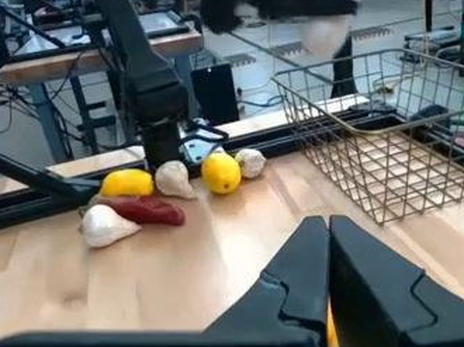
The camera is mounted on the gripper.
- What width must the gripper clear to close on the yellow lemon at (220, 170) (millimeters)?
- Around 56 mm across.
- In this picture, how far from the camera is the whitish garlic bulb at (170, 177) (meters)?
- That's 0.620 m.
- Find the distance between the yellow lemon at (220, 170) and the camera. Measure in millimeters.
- Roughly 605 mm from the viewpoint.
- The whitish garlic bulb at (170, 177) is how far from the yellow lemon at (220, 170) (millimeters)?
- I get 71 mm.
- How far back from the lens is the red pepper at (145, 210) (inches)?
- The camera is 22.1 in from the red pepper at (145, 210).
